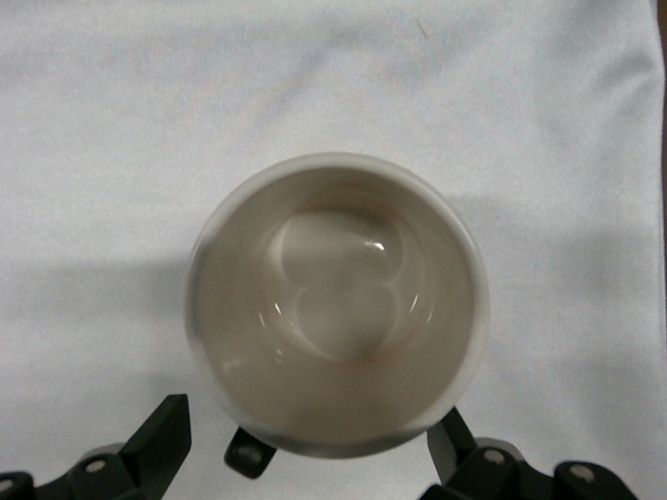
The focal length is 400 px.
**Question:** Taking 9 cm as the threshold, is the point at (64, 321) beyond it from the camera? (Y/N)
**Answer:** Y

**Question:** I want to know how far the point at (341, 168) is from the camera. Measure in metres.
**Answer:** 0.189 m.

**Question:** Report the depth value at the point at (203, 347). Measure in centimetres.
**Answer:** That's 14.6 cm.

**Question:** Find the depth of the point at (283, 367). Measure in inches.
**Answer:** Estimated at 6.9 in.

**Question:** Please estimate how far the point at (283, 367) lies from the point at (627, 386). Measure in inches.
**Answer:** Estimated: 6.4 in.

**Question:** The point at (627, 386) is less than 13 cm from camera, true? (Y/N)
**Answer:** N

